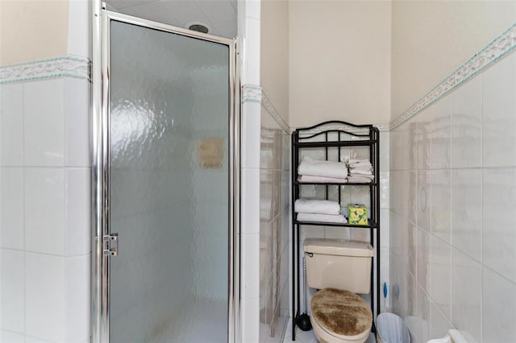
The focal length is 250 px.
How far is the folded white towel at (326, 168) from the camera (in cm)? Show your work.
Endpoints: (298, 166), (348, 170)
Real size ≈ 33.1 cm
Apparent size = √((348 − 298)² + (170 − 166)²) = 50 px
Depth = focal length × real size / apparent size = 250 × 33.1 / 50 = 165.5 cm
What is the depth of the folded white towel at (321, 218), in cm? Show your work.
Endpoints: (296, 217), (346, 219)
Real size ≈ 33.2 cm
Apparent size = √((346 − 296)² + (219 − 217)²) = 50 px
Depth = focal length × real size / apparent size = 250 × 33.2 / 50 = 166.0 cm
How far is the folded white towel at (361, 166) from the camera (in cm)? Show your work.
Endpoints: (349, 166), (372, 166)
Real size ≈ 15.3 cm
Apparent size = 372 − 349 = 23 px
Depth = focal length × real size / apparent size = 250 × 15.3 / 23 = 166.3 cm
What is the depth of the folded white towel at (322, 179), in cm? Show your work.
Endpoints: (298, 178), (347, 180)
Real size ≈ 33.1 cm
Apparent size = √((347 − 298)² + (180 − 178)²) = 49 px
Depth = focal length × real size / apparent size = 250 × 33.1 / 49 = 168.9 cm
